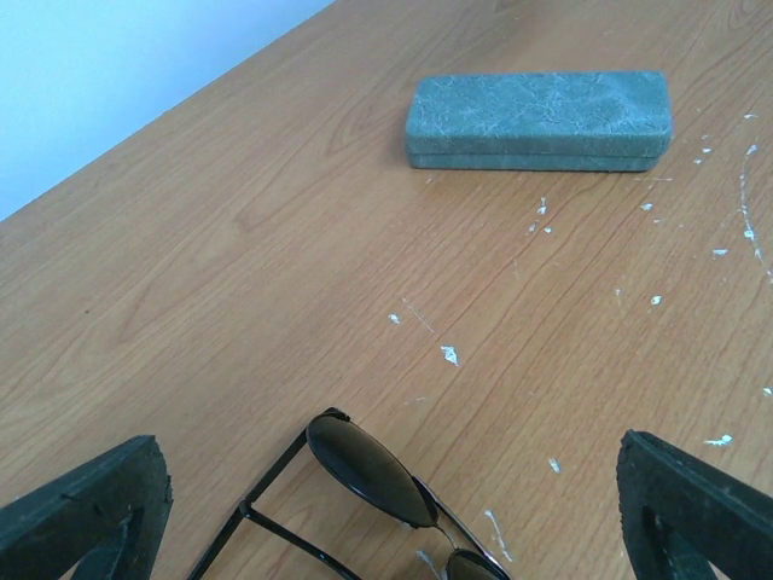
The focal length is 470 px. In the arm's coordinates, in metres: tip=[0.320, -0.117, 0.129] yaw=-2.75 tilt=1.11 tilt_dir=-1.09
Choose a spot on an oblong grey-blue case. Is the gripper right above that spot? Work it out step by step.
Oblong grey-blue case: pixel (538, 121)
Going straight down, the gripper lands at: (444, 561)
Error right in the picture ≈ 0.079 m
Error up in the picture ≈ 0.230 m
Picture right, in the arm's axes = (cos(yaw), sin(yaw)) = (cos(-2.75), sin(-2.75)) = (-0.924, -0.382)
Picture up, in the arm's axes = (-sin(yaw), cos(yaw)) = (0.382, -0.924)
Move = error right * picture right + error up * picture up = 0.079 * (-0.924, -0.382) + 0.230 * (0.382, -0.924) = (0.015, -0.243) m
New position = tip + move = (0.320, -0.117) + (0.015, -0.243) = (0.335, -0.360) m
Distance to move = sqrt(0.015^2 + (-0.243)^2) = 0.243 m
Lined up (within 0.02 m)? 0.243 >= 0.02, so no
